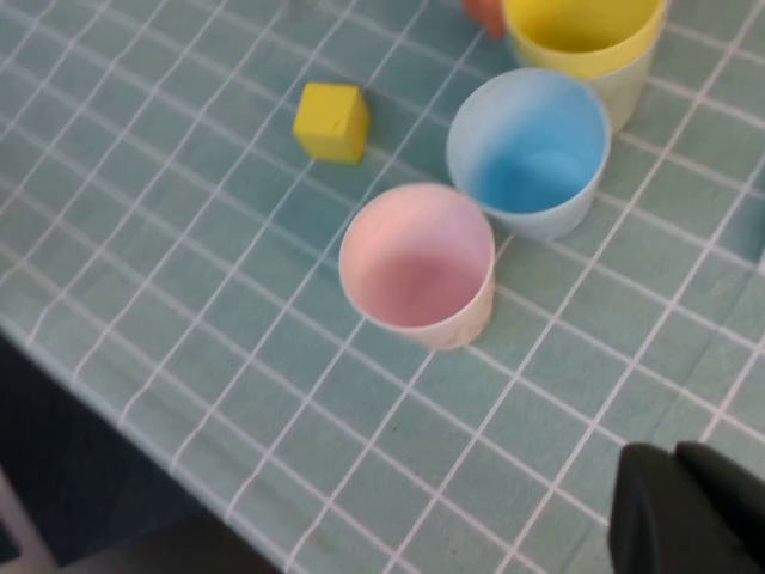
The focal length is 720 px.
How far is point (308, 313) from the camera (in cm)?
46.0
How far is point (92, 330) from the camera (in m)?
0.502
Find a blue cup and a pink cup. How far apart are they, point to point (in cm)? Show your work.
Blue cup: at (530, 144), depth ≈ 40.9 cm
Pink cup: at (418, 258), depth ≈ 42.8 cm
Offset across the image ≈ 8.9 cm
Depth offset = 42.8 - 40.9 = 1.9 cm
Straight-line distance = sqrt(offset across the image^2 + depth offset^2) = sqrt(8.9^2 + 1.9^2) = 9.1 cm
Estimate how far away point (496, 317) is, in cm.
42.5
